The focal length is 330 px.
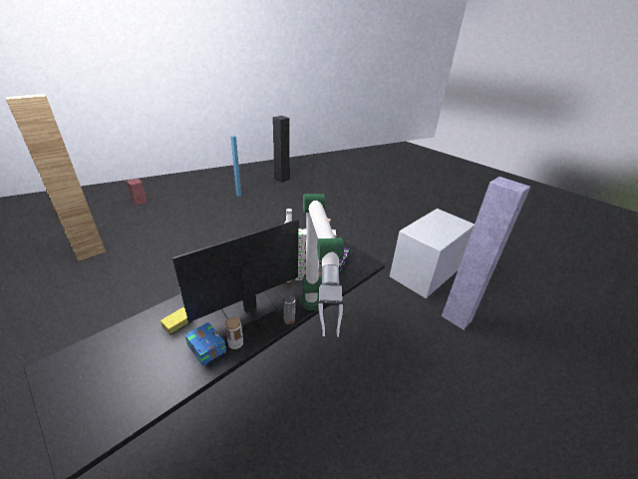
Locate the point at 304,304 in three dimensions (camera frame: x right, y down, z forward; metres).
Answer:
(-0.069, 0.310, 1.581)

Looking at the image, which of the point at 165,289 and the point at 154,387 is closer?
the point at 154,387

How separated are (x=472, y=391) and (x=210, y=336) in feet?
5.04

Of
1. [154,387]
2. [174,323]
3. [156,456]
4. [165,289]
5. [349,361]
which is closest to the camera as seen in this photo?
[154,387]

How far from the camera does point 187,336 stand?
4.428 feet

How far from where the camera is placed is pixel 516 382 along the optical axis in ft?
6.58

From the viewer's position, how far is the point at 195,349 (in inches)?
51.23

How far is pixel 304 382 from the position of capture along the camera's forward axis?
1937 millimetres

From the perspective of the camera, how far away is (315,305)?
157.6cm

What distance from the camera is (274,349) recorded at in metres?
2.12

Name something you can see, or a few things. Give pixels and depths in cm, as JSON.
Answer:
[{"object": "sponge", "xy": [174, 321], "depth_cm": 144.2}, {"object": "can", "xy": [289, 309], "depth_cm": 145.8}, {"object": "jar", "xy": [234, 332], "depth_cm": 132.7}, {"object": "box", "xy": [205, 343], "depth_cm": 132.6}]

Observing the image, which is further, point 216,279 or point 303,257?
point 303,257

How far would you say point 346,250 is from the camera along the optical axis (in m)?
1.95

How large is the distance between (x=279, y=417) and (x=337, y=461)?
36.0cm

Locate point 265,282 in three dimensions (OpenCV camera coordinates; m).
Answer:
(-0.250, 0.203, 1.559)

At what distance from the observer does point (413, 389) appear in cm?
193.3

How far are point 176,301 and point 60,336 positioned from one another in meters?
1.14

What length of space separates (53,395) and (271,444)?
966 mm
